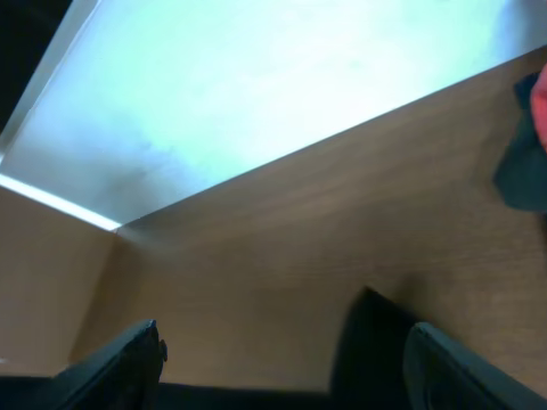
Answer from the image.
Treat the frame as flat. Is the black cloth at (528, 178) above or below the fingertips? above
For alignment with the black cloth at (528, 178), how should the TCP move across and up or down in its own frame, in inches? right 7.2 in; down 1.0 in
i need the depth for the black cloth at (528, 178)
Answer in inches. 10.9 in
